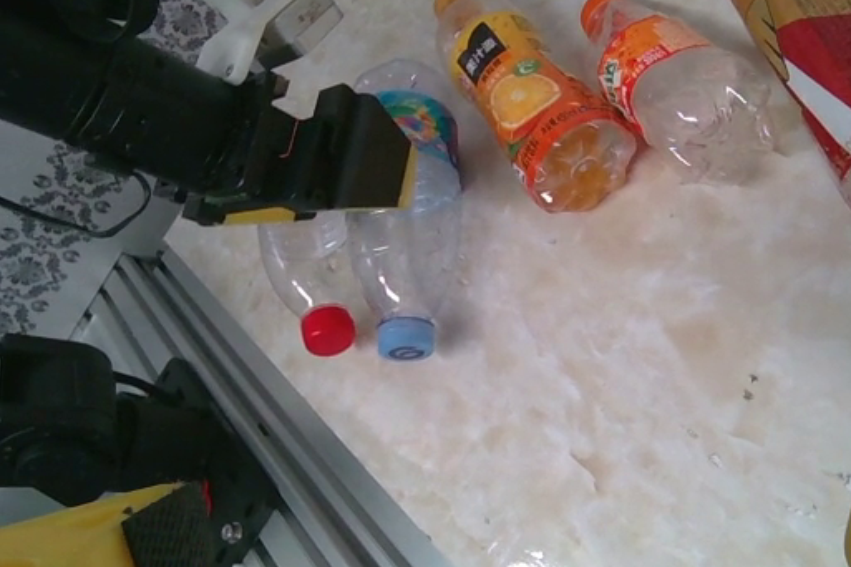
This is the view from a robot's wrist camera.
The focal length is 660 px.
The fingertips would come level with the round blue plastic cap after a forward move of 0.234 meters.
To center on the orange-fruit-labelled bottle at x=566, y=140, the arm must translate right.
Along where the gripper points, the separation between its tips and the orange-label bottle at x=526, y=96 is 0.282 meters.
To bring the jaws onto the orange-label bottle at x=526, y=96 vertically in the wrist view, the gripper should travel 0.005 meters up.
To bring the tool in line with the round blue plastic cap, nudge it left.
